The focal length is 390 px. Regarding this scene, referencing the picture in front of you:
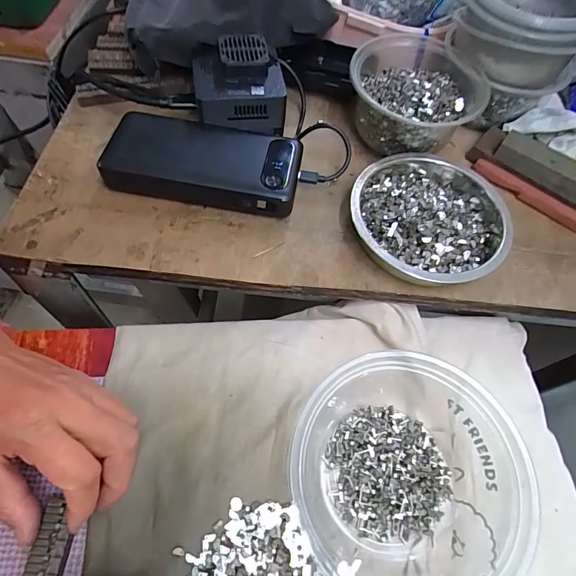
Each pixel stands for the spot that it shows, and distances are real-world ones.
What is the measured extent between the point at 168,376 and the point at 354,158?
249 millimetres

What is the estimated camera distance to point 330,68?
413 mm

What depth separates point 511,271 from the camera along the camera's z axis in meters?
0.32

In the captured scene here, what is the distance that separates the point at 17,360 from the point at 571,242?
0.42 metres

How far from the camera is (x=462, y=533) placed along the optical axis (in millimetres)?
258

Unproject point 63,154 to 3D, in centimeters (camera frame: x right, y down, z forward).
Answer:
(-19.5, -11.7, 34.3)

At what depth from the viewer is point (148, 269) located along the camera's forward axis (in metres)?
0.29

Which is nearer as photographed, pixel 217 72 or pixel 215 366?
pixel 215 366

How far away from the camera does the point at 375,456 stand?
0.875 feet

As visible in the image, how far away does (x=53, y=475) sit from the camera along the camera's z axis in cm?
19.7

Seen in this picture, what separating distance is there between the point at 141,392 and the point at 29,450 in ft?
0.27

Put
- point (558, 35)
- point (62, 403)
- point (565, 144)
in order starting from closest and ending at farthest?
point (62, 403) → point (558, 35) → point (565, 144)

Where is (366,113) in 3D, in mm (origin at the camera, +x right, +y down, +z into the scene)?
(67, -150, 337)

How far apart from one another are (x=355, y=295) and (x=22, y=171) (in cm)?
127.8

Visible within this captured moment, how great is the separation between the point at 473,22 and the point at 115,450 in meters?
0.41

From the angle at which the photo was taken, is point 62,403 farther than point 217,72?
No

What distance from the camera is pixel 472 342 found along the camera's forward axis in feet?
1.05

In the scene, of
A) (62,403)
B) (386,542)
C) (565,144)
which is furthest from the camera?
(565,144)

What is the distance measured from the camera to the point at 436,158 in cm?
33.5

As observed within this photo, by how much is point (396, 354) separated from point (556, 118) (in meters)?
0.27

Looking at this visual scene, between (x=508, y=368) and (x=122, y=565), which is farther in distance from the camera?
(x=508, y=368)

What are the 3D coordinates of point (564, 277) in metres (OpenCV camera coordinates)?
(0.223, -0.009, 0.317)

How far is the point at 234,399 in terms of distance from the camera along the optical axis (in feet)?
0.91
